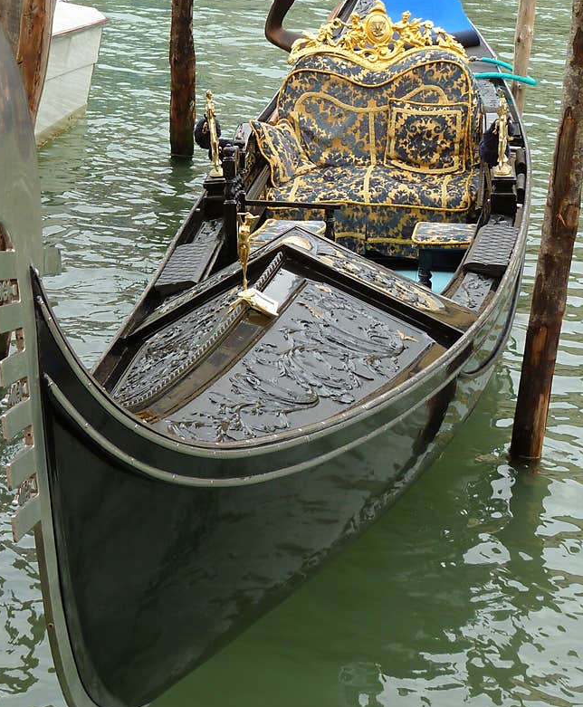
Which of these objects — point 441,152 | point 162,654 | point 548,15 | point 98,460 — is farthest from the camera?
point 548,15

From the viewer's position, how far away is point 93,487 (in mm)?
1879

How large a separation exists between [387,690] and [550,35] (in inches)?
361

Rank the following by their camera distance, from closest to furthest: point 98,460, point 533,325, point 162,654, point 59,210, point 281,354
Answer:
point 98,460 < point 162,654 < point 281,354 < point 533,325 < point 59,210

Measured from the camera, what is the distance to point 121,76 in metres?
8.47

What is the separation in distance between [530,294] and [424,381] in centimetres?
242

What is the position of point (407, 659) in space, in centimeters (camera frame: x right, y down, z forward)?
(27, 71, 273)

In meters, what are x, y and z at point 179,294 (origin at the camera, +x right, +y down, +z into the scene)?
(-0.31, -0.16, 3.23)

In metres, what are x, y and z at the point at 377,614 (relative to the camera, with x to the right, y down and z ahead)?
(0.21, 0.64, 2.86)

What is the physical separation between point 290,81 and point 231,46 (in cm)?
520

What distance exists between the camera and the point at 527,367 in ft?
11.2

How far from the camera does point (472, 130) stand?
447 centimetres

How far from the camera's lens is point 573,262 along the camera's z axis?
5283 millimetres

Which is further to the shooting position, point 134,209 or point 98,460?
point 134,209

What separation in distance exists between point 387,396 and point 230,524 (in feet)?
1.75

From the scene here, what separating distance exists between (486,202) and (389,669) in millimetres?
1995

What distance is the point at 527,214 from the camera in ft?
13.3

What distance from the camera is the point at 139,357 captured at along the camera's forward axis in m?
2.82

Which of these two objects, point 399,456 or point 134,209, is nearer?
point 399,456

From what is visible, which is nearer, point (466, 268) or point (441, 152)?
point (466, 268)

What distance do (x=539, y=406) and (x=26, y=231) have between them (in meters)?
2.24

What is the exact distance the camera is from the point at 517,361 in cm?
435

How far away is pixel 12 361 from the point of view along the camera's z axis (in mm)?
1572
